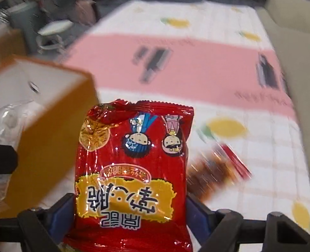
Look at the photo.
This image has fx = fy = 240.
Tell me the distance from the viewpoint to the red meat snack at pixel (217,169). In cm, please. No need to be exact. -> Approximately 31 centimetres.
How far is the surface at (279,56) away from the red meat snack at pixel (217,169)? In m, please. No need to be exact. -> The distance is about 0.45 metres.
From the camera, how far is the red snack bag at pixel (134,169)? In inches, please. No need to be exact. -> 5 inches or so.
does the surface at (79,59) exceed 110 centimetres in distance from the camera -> Nope
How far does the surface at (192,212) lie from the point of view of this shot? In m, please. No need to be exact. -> About 0.12 metres from the camera.
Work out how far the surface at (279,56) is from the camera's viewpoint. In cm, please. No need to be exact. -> Looks like 58 centimetres.
